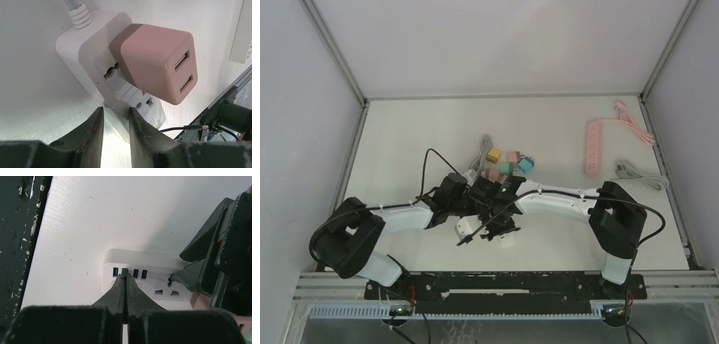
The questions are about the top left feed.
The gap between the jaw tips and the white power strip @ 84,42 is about 72 mm.
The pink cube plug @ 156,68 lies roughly 73 mm from the fingertips.
